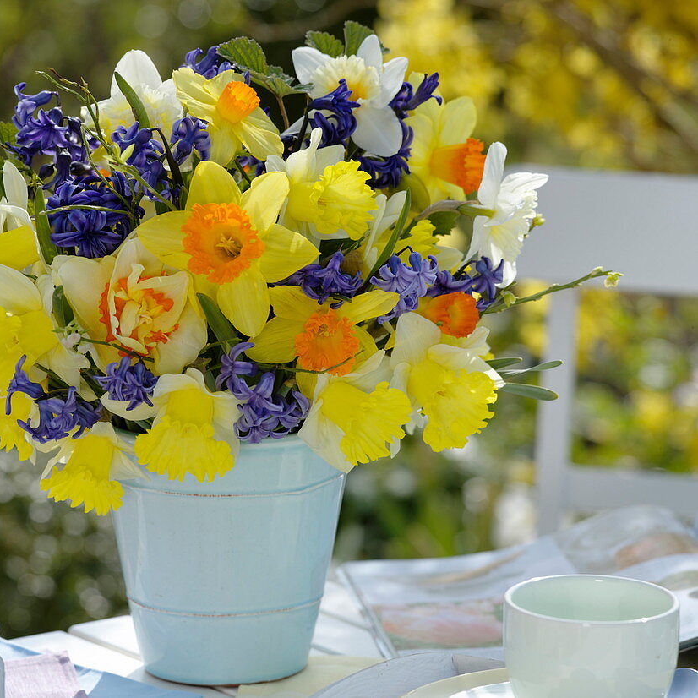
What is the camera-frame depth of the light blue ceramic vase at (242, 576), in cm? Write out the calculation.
Opposite edges: (242, 445), (242, 684)
Actual span parallel to the image plane ≈ 14.3 cm
Span in the image = 684 - 445 = 239 px
Focal length ≈ 2860 px
Depth = focal length · actual span / span in the image = 2860 · 14.3 / 239 = 171.1 cm
